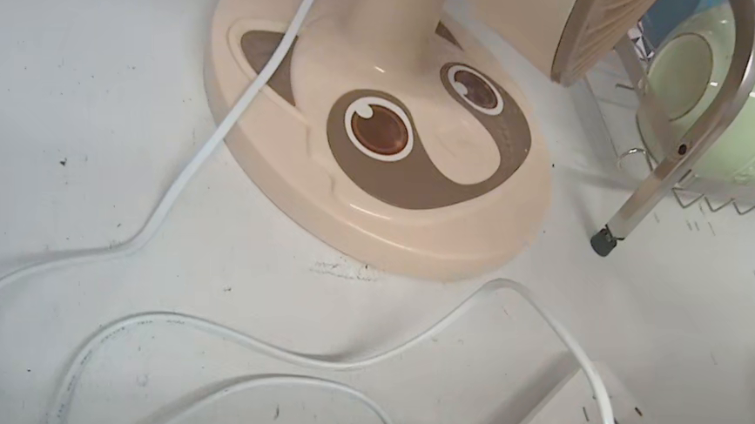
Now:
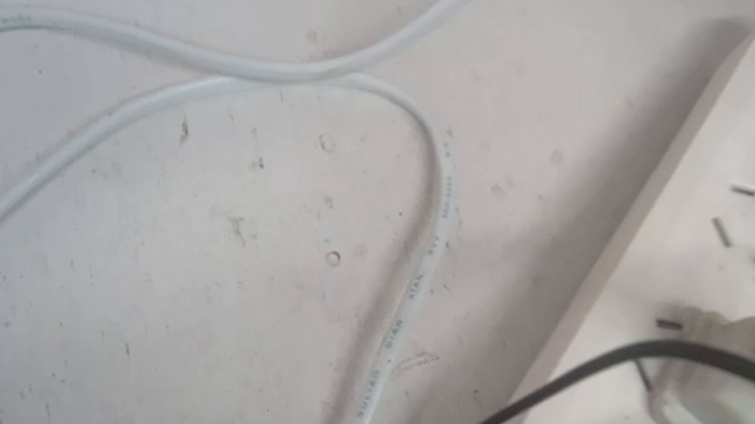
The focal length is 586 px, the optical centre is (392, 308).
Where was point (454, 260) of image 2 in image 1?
out of view
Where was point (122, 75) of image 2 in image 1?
[216, 358]
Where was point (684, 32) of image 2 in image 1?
[529, 377]
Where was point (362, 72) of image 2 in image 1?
[351, 376]
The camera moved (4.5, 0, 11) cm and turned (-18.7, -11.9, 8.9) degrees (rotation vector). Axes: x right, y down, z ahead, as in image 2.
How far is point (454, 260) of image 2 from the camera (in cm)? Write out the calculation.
Same point in image 1: out of view, so can't triangulate
Depth by eye ~ 15.7 cm
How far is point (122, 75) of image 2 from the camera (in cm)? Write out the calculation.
Same point in image 1: (216, 358)
Lens distortion: small, but non-square pixels can throw off triangulation
Depth by eye ~ 15.3 cm
